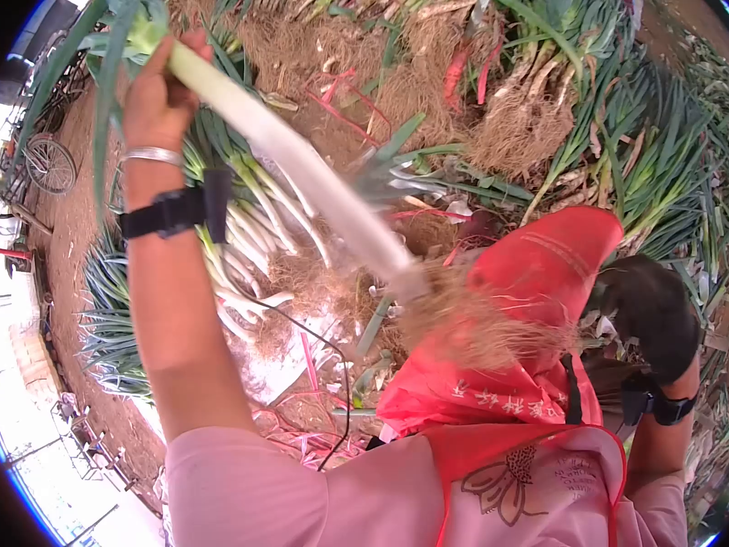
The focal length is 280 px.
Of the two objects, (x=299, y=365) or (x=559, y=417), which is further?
(x=299, y=365)

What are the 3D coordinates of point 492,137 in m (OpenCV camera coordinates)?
(0.276, -0.297, 0.516)

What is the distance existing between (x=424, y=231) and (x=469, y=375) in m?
0.51

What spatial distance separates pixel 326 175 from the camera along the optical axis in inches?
7.74

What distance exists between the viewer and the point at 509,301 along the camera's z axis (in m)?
0.28

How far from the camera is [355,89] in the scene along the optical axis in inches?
25.99

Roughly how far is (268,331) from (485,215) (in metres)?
0.72

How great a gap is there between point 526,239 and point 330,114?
2.276 feet

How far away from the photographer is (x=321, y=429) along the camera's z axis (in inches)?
33.28

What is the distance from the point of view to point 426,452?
0.703 ft

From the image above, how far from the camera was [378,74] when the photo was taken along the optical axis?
2.120 ft

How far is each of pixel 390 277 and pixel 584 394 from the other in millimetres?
431

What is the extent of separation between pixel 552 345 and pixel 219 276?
84.3cm

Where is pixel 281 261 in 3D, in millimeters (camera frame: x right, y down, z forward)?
(-233, -32, 761)

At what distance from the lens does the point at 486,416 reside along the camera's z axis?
0.28 m

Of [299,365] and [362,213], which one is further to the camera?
[299,365]

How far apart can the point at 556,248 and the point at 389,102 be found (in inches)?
21.48

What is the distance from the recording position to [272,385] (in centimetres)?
85.6

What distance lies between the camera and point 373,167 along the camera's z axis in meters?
0.74

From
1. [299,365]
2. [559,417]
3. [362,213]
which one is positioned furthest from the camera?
[299,365]

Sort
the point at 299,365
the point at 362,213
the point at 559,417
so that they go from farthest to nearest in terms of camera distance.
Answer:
the point at 299,365 > the point at 559,417 > the point at 362,213

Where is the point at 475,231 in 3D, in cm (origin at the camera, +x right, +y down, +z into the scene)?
(27.7, -10.4, 65.8)

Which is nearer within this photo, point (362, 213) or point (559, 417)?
point (362, 213)
